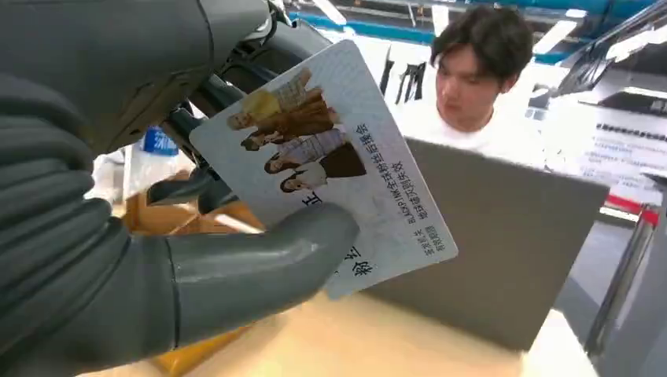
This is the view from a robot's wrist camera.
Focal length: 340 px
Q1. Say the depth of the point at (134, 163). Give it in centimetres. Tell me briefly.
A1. From the lens, the point at (134, 163) is about 60.9 centimetres away.

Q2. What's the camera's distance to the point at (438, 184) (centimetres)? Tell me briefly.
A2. The camera sees the point at (438, 184) at a depth of 43.4 centimetres.

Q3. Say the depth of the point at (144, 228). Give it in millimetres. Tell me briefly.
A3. The estimated depth of the point at (144, 228) from the camera is 442 millimetres.

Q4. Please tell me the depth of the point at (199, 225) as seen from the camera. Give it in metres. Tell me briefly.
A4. The point at (199, 225) sits 0.405 metres from the camera.

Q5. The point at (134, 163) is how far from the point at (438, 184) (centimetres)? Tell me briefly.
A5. The point at (438, 184) and the point at (134, 163) sit about 53.2 centimetres from each other.

